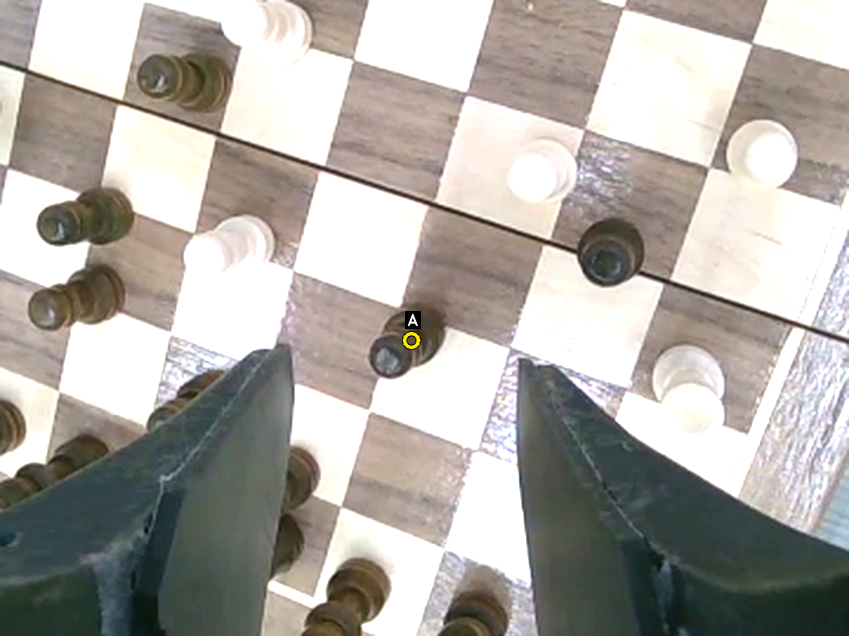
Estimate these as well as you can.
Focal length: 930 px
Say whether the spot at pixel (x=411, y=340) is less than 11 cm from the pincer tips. Yes
